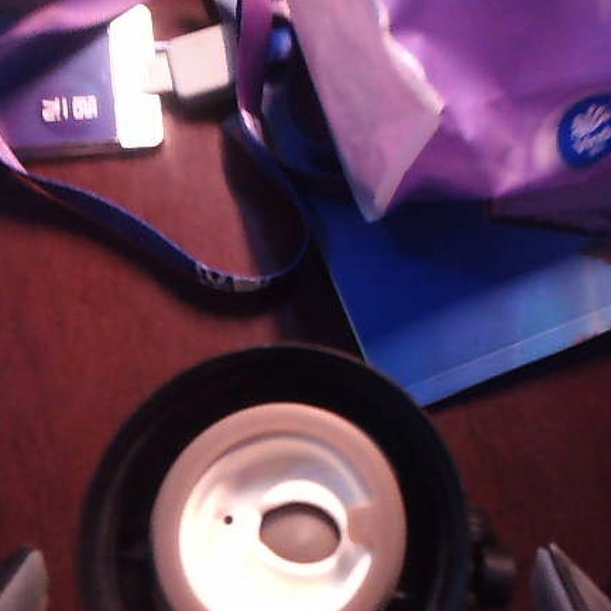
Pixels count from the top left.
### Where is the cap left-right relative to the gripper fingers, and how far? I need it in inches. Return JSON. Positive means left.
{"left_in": 0.1}

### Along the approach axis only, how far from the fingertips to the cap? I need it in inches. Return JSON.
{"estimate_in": 0.3}

